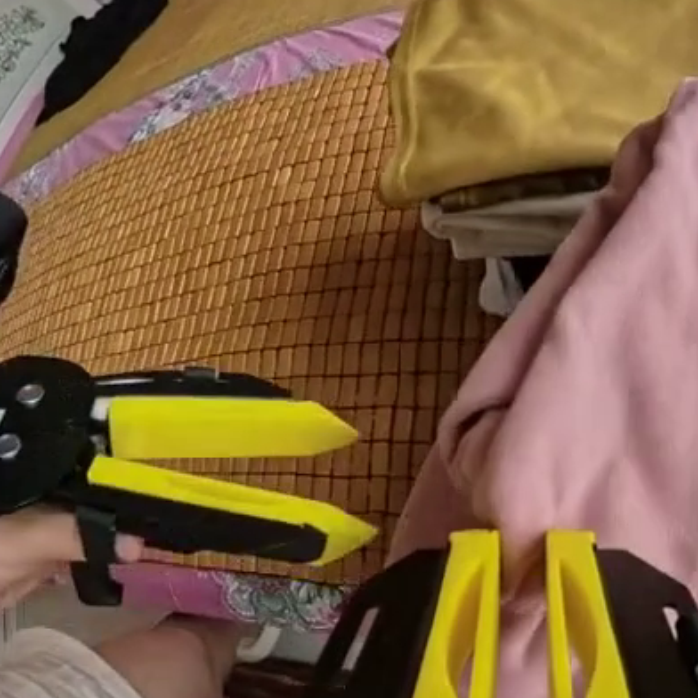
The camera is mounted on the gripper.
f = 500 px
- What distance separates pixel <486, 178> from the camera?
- 0.327 m
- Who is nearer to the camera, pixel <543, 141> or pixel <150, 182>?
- pixel <543, 141>
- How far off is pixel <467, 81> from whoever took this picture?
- 0.333 m
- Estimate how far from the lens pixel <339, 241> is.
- 0.660 m
